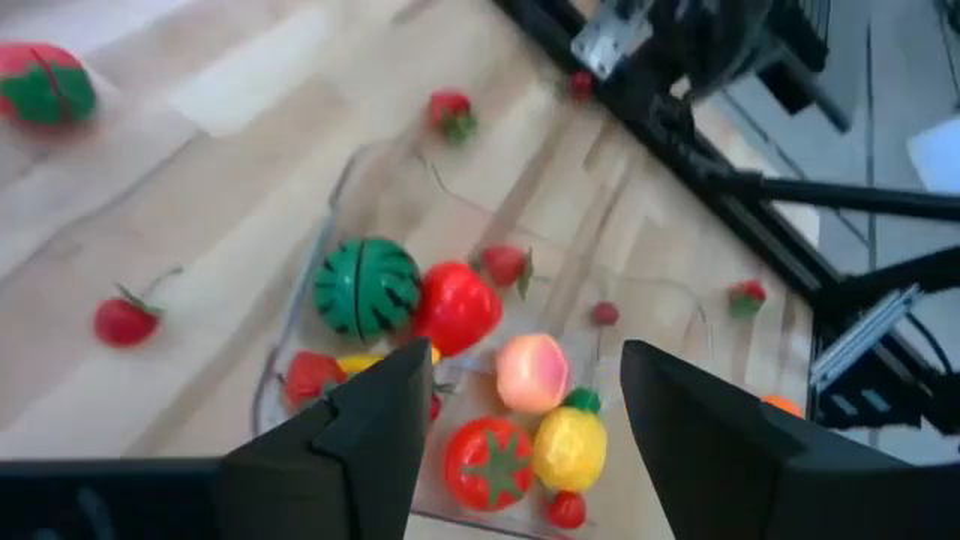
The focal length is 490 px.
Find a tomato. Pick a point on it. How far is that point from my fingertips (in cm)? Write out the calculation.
Where the fingertips would meet: pixel (529, 359), depth: about 11.0 cm
Tomato: pixel (491, 461), depth: about 27.4 cm
Forward = object depth - fingertip depth = 27.4 - 11.0 = 16.4 cm
Right of the fingertips: about -0.6 cm
Down from the fingertips: about 8.6 cm
Distance = sqrt(forward^2 + right^2 + down^2) = sqrt(16.4^2 + (-0.6)^2 + 8.6^2) = 18.5 cm
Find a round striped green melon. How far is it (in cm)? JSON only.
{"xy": [368, 288], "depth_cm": 26.3}
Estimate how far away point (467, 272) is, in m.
0.311
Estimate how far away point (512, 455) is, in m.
0.280
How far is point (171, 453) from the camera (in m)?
0.246
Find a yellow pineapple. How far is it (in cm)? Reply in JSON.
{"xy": [570, 447], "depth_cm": 31.1}
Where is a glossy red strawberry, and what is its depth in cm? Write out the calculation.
Position in the image: (456, 306)
Edge pixels: (423, 286), (485, 335)
Size in pixels = sqrt((485 - 423)^2 + (335 - 286)^2) = 79 px
Real size: about 4.9 cm
Depth = focal length * real size / size in pixels = 490 * 4.9 / 79 = 30.4 cm
